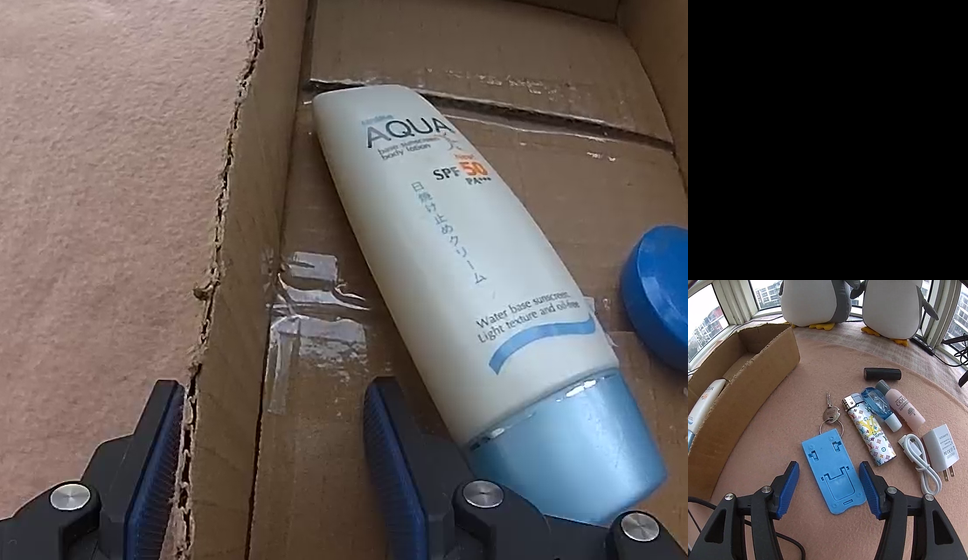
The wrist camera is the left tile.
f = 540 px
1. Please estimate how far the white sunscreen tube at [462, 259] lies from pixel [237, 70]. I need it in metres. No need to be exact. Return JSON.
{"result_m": 0.12}
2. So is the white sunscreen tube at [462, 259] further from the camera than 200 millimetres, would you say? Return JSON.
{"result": false}
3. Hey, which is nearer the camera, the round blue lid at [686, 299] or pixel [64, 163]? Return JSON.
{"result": "round blue lid at [686, 299]"}
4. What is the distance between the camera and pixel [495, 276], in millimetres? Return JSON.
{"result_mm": 116}
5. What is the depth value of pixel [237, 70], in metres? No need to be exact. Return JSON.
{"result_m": 0.19}
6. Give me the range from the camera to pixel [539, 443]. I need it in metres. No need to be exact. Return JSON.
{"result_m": 0.10}
